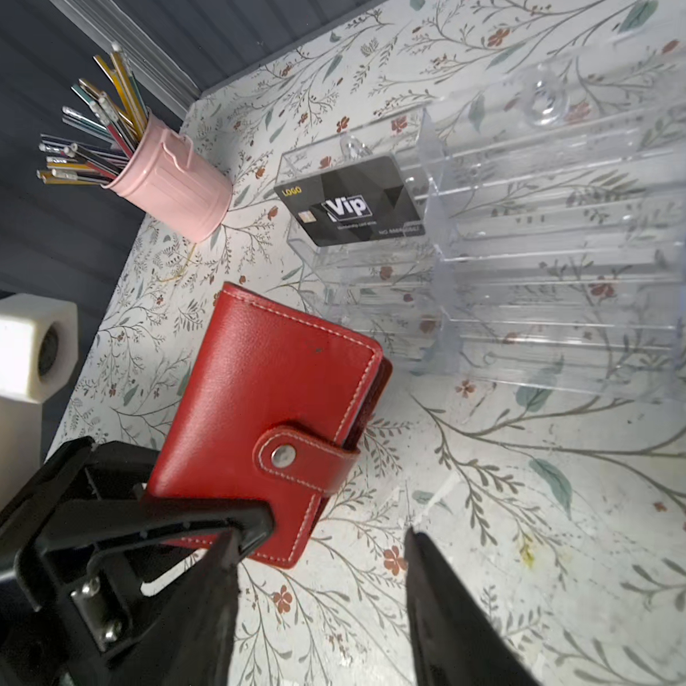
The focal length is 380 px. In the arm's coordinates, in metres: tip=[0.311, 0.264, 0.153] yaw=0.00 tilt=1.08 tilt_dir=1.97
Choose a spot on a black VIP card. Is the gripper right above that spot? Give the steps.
Black VIP card: pixel (349, 206)
Where the gripper would land: (488, 557)
Offset right in the image ~ -0.026 m
Offset up in the image ~ 0.173 m
Image right, in the arm's axes = (cos(yaw), sin(yaw)) = (cos(0.00), sin(0.00)) = (1.000, 0.000)
Image up, in the arm's axes = (-sin(yaw), cos(yaw)) = (0.000, 1.000)
Move = offset right * image right + offset up * image up = -0.026 * (1.000, 0.000) + 0.173 * (0.000, 1.000) = (-0.026, 0.173) m
Target = tip + move = (0.311, 0.264) + (-0.026, 0.173) = (0.285, 0.437) m
Distance to move = sqrt((-0.026)**2 + 0.173**2) = 0.175 m
Lined up (within 0.02 m)? 0.175 >= 0.02, so no
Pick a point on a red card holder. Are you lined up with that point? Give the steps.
Red card holder: pixel (288, 379)
Where the gripper would land: (488, 557)
Offset right in the image ~ -0.029 m
Offset up in the image ~ 0.055 m
Image right, in the arm's axes = (cos(yaw), sin(yaw)) = (cos(0.00), sin(0.00)) = (1.000, 0.000)
Image up, in the arm's axes = (-sin(yaw), cos(yaw)) = (0.000, 1.000)
Move = offset right * image right + offset up * image up = -0.029 * (1.000, 0.000) + 0.055 * (0.000, 1.000) = (-0.029, 0.055) m
Target = tip + move = (0.311, 0.264) + (-0.029, 0.055) = (0.282, 0.319) m
Distance to move = sqrt((-0.029)**2 + 0.055**2) = 0.062 m
Lined up (within 0.02 m)? 0.062 >= 0.02, so no
